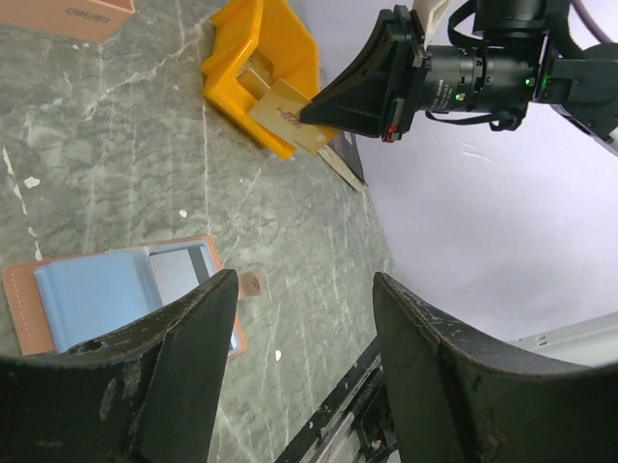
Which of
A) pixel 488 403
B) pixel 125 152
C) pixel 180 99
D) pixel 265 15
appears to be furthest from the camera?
pixel 265 15

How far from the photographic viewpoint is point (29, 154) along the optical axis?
0.747ft

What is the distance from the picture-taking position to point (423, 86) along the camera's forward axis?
0.314m

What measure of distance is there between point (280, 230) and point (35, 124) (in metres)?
0.251

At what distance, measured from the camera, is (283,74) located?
0.507 meters

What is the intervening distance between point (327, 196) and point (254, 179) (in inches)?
6.82

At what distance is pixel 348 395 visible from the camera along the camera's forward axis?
0.450 metres

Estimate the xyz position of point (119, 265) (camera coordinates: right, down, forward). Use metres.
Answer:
(-0.122, 0.021, 0.243)

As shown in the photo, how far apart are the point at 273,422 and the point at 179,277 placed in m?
0.157

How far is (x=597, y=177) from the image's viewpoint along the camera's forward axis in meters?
0.601

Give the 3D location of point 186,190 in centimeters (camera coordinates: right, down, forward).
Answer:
(-10.6, -3.8, 32.9)

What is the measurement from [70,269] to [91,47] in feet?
0.606

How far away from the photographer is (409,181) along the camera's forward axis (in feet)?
2.432

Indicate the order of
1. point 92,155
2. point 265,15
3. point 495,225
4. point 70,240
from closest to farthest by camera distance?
1. point 70,240
2. point 92,155
3. point 265,15
4. point 495,225

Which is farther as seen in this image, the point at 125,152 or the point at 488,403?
the point at 125,152

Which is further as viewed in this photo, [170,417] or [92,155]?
[92,155]

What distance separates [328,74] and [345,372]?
0.579 m

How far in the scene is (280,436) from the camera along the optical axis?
332 mm

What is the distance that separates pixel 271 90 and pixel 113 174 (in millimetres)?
164

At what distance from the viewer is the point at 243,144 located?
42.5 centimetres

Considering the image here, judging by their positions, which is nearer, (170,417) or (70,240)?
(170,417)

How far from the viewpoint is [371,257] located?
64.4 centimetres

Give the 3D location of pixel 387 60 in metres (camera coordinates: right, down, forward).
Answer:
(0.065, -0.143, 0.309)
